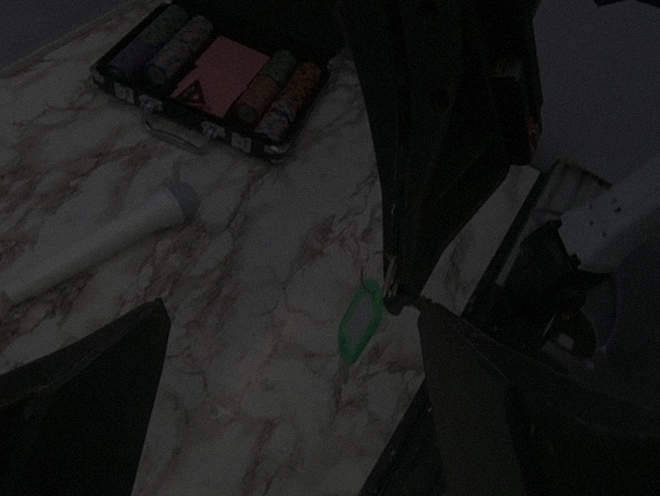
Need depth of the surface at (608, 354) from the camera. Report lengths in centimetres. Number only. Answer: 67.0
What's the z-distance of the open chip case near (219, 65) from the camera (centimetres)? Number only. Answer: 77.4
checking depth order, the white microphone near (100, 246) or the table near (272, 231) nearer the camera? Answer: white microphone
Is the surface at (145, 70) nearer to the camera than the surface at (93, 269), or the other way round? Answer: surface at (93, 269)
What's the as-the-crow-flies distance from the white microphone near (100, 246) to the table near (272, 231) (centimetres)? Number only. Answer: 20.8
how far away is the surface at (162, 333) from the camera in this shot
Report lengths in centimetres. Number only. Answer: 14.6
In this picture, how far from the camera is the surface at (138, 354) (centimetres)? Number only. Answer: 12.5
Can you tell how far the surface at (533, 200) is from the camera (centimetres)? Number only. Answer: 79.3
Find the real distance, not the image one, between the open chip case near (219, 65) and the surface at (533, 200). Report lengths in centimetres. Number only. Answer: 51.5
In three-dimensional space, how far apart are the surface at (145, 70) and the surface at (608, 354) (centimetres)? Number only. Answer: 73.8
